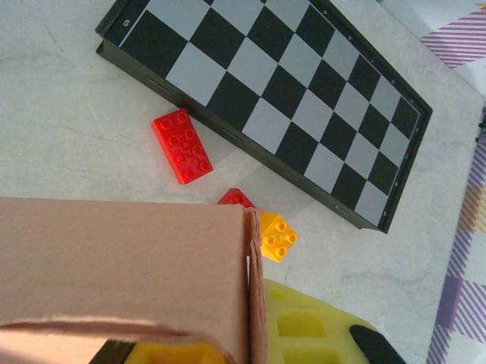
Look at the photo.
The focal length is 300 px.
Vertical direction from the gripper axis to the black-and-white chessboard @ (x=279, y=75) in wrist view:
up
lateral move to align with the black-and-white chessboard @ (x=279, y=75):
right by 4 cm
remaining TCP advance to the black-and-white chessboard @ (x=279, y=75):
24 cm
